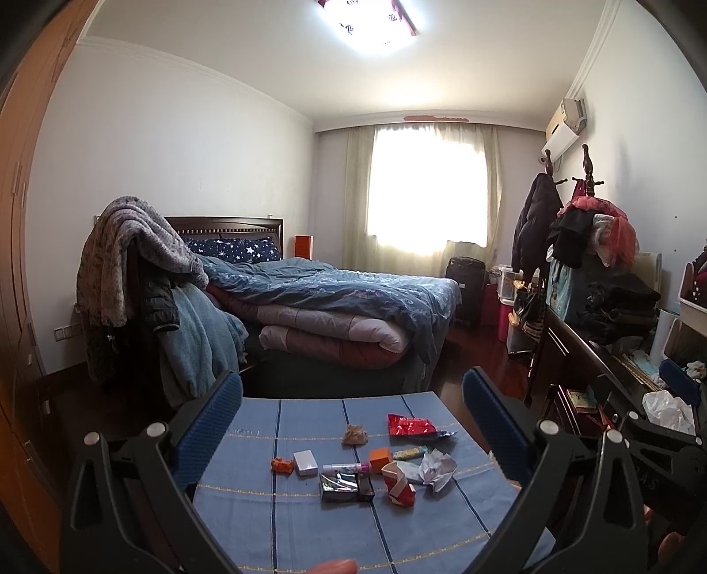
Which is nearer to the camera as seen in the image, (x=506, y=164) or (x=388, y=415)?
(x=388, y=415)

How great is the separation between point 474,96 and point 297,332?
307.6cm

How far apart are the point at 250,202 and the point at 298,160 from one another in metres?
1.093

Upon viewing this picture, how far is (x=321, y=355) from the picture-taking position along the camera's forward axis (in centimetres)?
90.3

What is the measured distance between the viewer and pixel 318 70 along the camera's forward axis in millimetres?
2052

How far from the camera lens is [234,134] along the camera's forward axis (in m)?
2.319

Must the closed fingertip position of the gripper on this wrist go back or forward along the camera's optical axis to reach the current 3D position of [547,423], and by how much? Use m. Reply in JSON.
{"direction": "back", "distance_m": 0.065}

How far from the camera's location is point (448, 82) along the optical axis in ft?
6.738

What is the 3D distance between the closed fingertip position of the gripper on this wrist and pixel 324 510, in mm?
396

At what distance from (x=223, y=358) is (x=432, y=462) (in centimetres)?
69.0

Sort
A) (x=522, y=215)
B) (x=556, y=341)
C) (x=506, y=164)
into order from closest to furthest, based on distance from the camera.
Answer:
(x=556, y=341) < (x=522, y=215) < (x=506, y=164)

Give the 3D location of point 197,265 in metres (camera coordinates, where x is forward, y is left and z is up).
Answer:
(0.787, 0.518, 0.093)

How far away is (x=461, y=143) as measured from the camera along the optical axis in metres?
2.860

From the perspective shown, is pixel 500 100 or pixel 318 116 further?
pixel 318 116

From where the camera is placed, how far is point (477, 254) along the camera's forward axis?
3.041m

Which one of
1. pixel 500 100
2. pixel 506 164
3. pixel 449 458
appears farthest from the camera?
pixel 506 164

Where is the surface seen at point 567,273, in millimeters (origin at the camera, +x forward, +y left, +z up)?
(1007, -1022, 97)

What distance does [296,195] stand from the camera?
347.9 centimetres

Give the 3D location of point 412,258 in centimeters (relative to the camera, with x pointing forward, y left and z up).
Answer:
(337.6, -73.8, 44.2)

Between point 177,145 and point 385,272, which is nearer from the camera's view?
point 177,145

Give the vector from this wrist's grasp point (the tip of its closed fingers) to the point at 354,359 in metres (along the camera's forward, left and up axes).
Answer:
(0.726, 0.001, -0.177)

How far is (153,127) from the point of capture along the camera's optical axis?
146.0 cm

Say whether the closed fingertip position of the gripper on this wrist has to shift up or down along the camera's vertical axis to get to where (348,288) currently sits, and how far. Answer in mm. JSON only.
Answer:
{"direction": "up", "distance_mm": 50}

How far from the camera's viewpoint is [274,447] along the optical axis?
0.491 meters

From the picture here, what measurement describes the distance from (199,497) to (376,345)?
0.653 metres

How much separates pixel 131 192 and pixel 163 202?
1.125 feet

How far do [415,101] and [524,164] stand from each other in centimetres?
155.9
